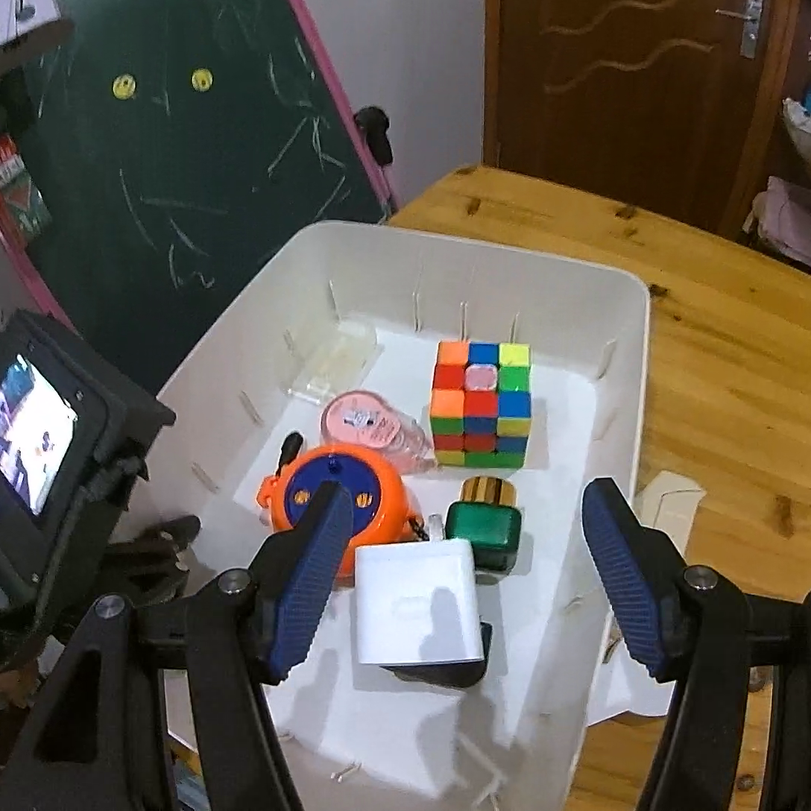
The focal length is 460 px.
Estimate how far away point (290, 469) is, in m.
0.24
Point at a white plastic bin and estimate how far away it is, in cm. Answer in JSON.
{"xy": [369, 738], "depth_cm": 17.2}
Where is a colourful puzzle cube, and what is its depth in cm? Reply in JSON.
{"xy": [481, 402], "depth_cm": 24.5}
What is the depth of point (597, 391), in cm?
31.5
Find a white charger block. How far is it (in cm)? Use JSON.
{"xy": [414, 590], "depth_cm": 17.6}
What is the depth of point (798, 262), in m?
0.85
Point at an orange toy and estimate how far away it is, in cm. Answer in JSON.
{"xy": [385, 516], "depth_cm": 22.2}
